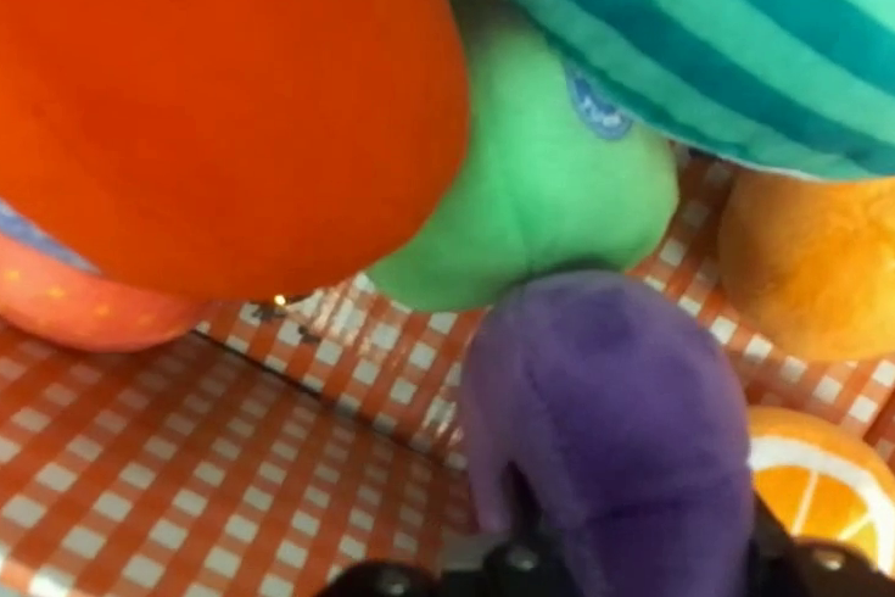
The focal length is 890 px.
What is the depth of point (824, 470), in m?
0.195
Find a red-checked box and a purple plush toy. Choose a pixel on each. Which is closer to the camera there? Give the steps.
Red-checked box: pixel (255, 489), depth: about 18.0 cm
Purple plush toy: pixel (614, 402), depth: about 14.0 cm
Compare the depths: 14.0 < 18.0
Closer: purple plush toy
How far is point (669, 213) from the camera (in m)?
0.176
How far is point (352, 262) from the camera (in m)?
0.130
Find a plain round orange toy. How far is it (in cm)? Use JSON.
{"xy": [857, 263], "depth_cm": 18.7}
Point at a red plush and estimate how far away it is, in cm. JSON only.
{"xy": [180, 121], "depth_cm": 10.2}
